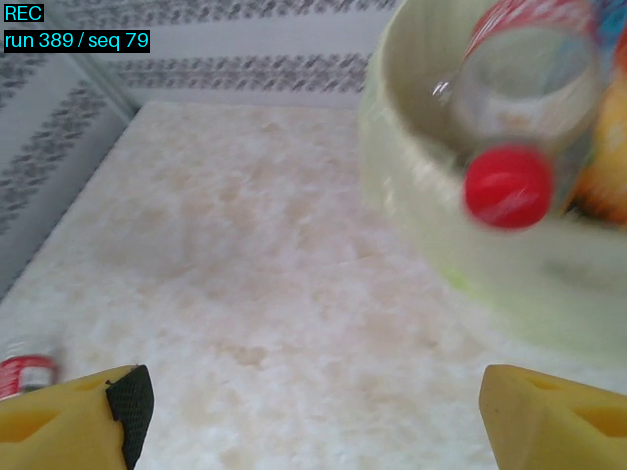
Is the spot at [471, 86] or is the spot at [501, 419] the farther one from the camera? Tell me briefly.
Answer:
The spot at [471, 86] is the farther one.
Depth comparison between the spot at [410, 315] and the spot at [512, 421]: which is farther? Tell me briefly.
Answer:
The spot at [410, 315] is further away.
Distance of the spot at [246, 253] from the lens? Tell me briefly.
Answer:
22.3 inches or so.
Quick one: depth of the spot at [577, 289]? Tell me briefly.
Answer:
About 6.9 inches.
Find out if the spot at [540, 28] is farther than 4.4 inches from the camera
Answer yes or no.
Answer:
Yes.
